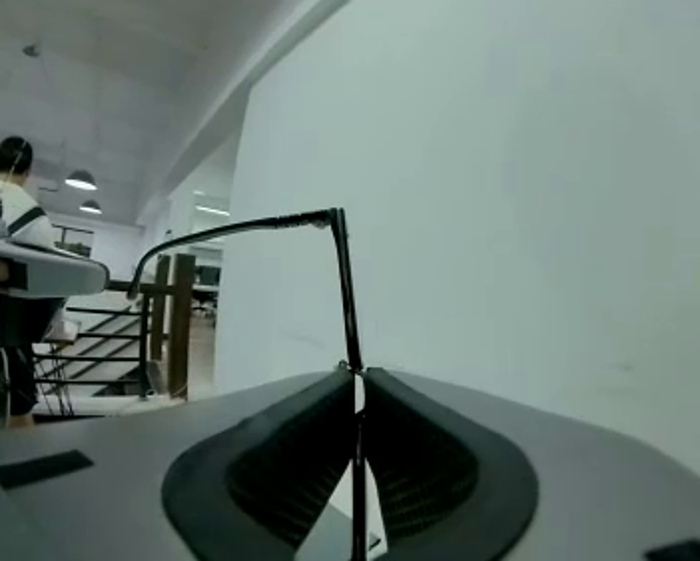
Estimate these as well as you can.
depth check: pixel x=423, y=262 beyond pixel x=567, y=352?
yes
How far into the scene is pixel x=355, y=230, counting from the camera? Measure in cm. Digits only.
66.6
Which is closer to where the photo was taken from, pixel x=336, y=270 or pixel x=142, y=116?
pixel x=336, y=270
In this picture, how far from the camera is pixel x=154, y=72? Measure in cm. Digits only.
281.8
